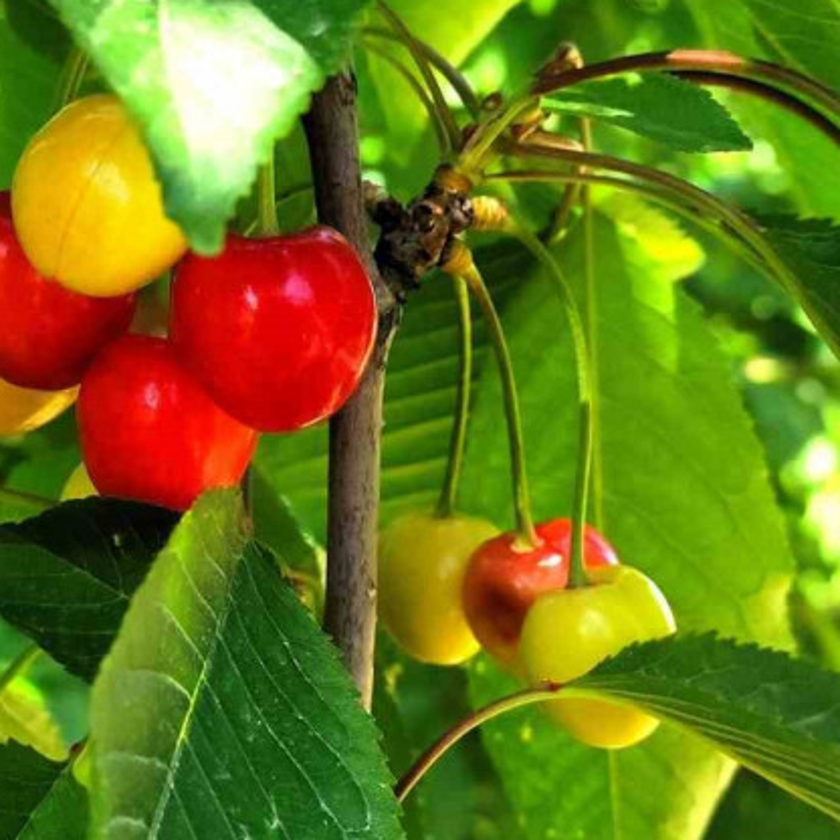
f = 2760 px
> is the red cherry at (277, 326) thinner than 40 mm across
Yes
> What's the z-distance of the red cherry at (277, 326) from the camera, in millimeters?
The red cherry at (277, 326) sits 264 mm from the camera.
